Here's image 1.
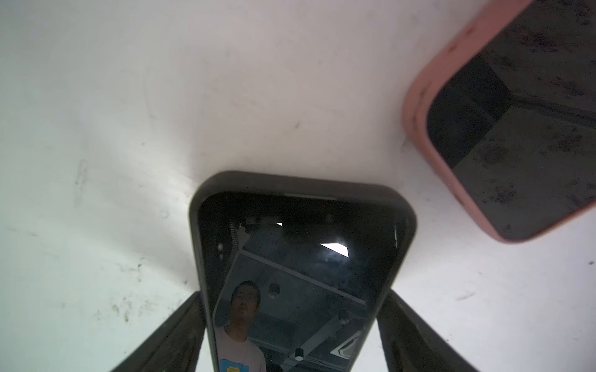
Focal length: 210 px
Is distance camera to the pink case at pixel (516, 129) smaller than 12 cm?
yes
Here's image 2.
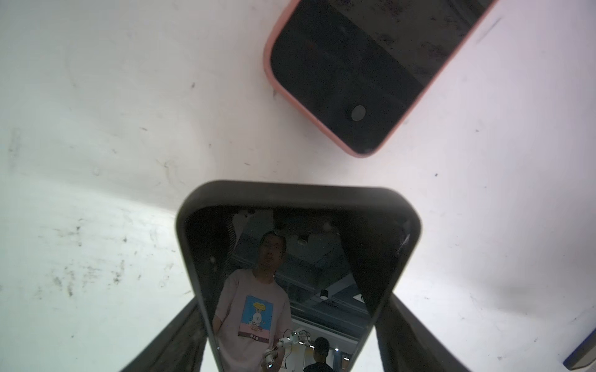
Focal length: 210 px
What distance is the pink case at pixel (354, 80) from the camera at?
9.8 cm
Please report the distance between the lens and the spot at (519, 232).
18.8 cm
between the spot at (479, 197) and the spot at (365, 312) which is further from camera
the spot at (479, 197)
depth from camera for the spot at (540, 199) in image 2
17.7 cm
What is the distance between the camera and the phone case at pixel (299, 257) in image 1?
7.8 cm
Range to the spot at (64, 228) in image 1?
7.9 cm
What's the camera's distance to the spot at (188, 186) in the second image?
10.6 cm
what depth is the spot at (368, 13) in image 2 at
8.8 cm
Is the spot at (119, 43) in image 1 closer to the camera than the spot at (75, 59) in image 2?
yes
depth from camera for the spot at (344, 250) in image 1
7.6 cm
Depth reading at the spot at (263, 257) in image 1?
7.8 cm
